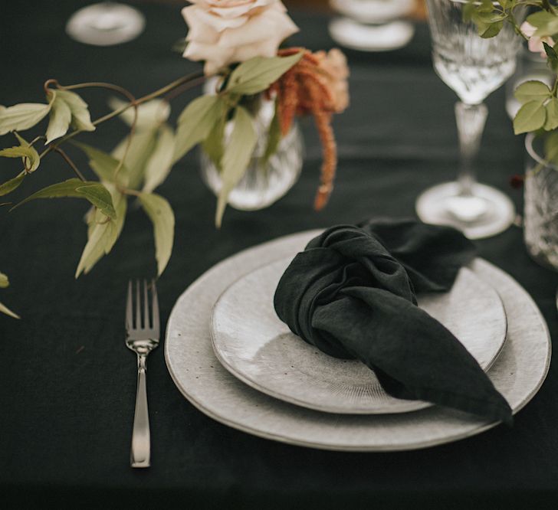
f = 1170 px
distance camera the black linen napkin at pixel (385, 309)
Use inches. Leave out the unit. 30.2
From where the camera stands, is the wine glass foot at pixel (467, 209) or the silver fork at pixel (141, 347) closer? silver fork
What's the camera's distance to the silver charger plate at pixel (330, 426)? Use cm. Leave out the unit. 74.2
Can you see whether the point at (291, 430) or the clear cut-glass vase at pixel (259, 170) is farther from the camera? clear cut-glass vase at pixel (259, 170)
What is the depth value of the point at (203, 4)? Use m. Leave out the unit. 0.902
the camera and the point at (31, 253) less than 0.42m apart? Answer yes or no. no
